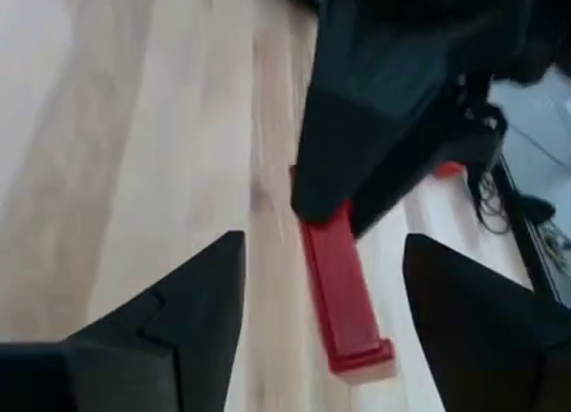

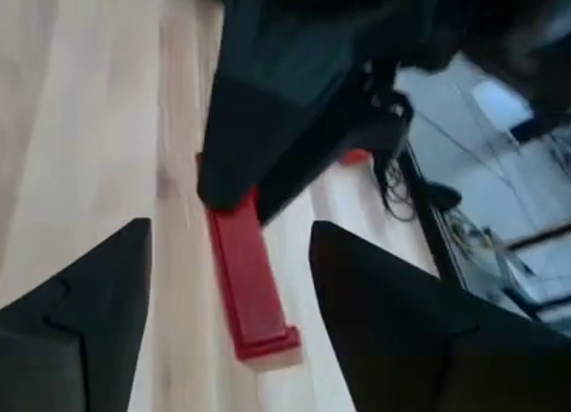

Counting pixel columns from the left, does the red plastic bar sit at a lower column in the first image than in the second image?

no

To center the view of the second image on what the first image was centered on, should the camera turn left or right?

left

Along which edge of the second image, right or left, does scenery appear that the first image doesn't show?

right

